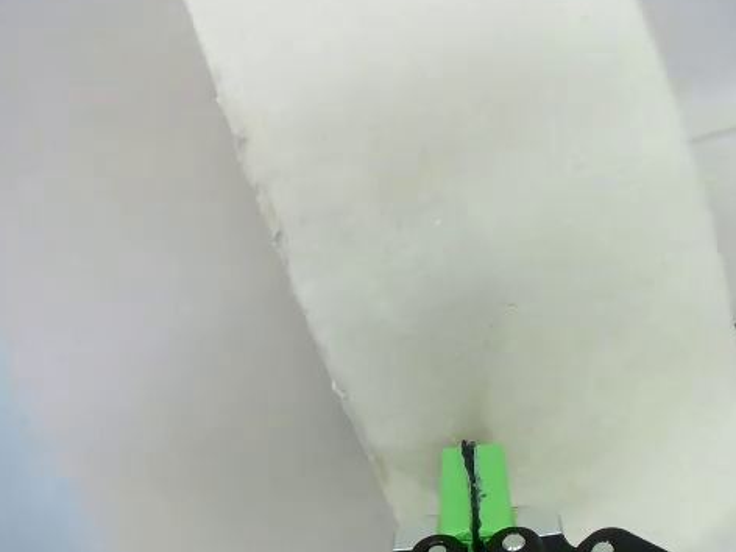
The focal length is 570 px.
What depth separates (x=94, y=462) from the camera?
32.6cm

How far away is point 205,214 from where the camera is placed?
0.277 m

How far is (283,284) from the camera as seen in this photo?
0.280 metres

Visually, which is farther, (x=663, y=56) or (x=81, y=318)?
(x=81, y=318)

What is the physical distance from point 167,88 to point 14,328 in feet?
0.592

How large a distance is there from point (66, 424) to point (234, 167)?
0.202 m

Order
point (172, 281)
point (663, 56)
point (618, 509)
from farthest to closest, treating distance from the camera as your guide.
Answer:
point (172, 281) > point (663, 56) > point (618, 509)

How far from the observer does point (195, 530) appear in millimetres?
329

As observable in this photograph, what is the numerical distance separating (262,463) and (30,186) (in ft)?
0.692

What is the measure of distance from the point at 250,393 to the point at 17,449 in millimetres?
197

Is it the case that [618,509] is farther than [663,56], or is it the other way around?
[663,56]

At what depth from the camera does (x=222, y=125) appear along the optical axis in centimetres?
26.5

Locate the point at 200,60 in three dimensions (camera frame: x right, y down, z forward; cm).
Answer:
(-8.3, -10.7, 25.8)

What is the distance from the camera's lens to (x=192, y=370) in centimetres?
29.9

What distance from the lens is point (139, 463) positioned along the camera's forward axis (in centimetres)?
32.1

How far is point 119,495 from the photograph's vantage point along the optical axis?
33.0 centimetres

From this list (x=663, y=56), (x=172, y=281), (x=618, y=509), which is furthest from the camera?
(x=172, y=281)

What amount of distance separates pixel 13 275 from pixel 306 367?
0.193 metres

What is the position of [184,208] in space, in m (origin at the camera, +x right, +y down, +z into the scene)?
(-0.093, -0.035, 0.278)

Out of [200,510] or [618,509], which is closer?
[618,509]

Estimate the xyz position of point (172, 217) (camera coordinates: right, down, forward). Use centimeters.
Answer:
(-10.1, -3.1, 28.0)

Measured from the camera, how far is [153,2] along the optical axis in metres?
0.254

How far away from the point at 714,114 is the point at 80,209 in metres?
0.333
